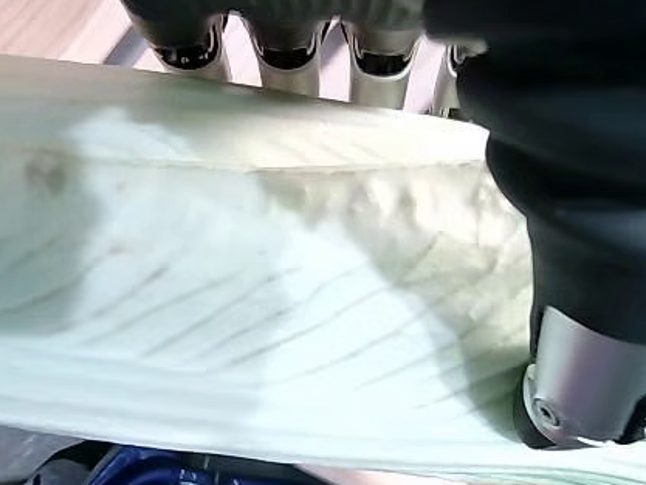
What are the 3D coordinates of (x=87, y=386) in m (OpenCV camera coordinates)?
(-0.051, 0.031, 0.105)

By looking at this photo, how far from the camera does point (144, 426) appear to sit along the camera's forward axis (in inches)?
4.18

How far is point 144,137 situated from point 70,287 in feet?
0.122

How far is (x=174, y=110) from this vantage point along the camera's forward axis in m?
0.114

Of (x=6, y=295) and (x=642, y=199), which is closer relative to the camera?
(x=642, y=199)

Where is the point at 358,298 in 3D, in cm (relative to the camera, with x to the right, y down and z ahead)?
(0.8, 1.2, 10.4)

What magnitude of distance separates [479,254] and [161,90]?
0.082 m

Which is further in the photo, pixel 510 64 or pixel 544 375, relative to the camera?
pixel 544 375

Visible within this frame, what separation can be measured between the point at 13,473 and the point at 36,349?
640 mm

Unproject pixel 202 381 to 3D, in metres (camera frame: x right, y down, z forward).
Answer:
(-0.027, 0.031, 0.107)

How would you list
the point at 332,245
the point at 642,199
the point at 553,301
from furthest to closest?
the point at 332,245 → the point at 553,301 → the point at 642,199

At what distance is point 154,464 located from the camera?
0.287 metres

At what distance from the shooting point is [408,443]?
0.100m

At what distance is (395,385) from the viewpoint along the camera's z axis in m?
0.103

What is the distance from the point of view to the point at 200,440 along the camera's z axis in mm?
105

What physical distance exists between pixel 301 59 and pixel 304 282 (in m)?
0.064

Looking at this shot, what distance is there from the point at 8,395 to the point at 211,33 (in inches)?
3.68

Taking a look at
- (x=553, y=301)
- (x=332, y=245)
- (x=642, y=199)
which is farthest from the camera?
(x=332, y=245)

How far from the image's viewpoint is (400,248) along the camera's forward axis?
0.102 m

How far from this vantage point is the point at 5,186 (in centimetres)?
11.4

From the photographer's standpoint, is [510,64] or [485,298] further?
[485,298]

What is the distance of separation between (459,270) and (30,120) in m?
0.099

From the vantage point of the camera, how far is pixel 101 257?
0.361 feet
